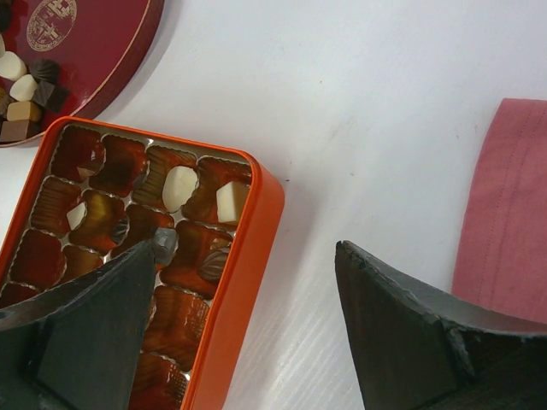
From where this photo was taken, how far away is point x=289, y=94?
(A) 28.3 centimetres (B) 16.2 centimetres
A
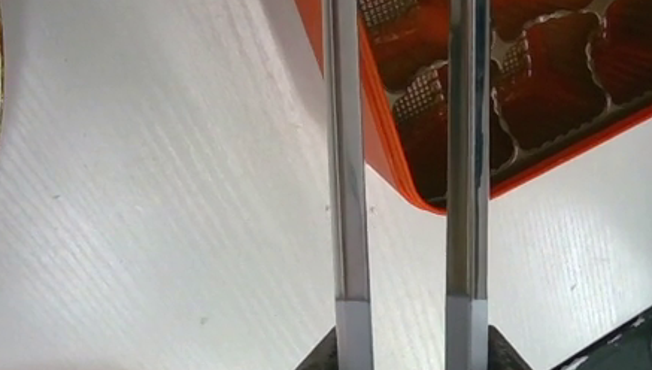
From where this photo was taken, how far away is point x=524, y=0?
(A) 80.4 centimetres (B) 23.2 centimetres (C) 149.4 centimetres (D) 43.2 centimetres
B
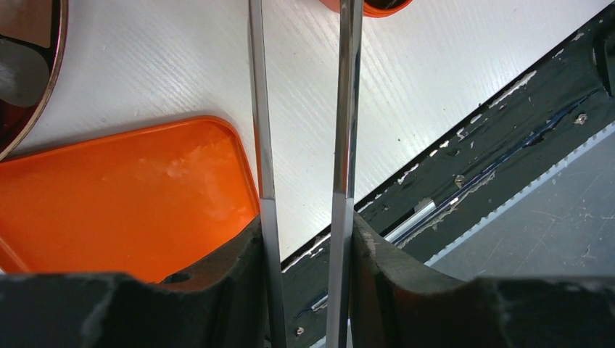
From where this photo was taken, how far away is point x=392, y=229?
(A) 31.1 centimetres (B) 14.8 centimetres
A
